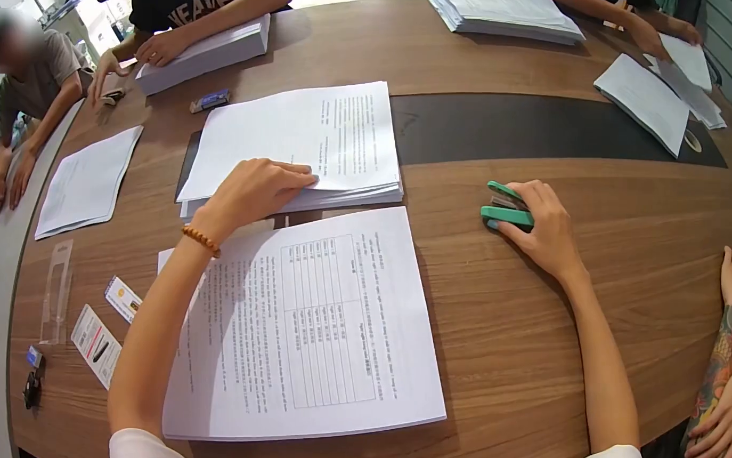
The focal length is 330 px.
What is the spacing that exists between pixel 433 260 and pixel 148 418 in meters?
0.34

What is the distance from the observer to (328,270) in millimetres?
321

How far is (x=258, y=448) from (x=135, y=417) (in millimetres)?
147

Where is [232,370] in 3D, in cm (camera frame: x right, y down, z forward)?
(-13.1, 13.3, 27.9)

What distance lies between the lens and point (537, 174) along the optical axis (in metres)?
0.41

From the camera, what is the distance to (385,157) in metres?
0.42

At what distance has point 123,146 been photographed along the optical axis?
500mm

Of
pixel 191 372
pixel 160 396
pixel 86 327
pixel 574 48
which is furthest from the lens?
pixel 574 48

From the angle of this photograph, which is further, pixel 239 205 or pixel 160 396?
pixel 239 205

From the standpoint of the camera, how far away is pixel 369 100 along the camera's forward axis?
1.558 ft

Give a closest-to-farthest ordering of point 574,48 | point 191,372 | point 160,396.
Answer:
1. point 160,396
2. point 191,372
3. point 574,48

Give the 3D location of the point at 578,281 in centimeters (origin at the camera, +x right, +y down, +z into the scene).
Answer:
(23.6, 5.2, 30.8)

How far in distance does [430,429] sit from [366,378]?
0.10 meters

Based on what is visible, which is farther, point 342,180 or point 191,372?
point 342,180

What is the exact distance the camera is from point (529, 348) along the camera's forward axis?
31.5cm

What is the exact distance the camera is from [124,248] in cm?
40.8

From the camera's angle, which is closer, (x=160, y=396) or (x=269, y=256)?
(x=160, y=396)

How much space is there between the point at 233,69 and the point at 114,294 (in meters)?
0.48

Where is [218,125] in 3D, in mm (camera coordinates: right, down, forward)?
(-239, -173, 481)

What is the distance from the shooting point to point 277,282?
320 millimetres

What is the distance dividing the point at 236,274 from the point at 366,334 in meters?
0.15

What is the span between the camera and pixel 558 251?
32.4 cm

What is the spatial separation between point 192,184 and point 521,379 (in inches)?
19.44
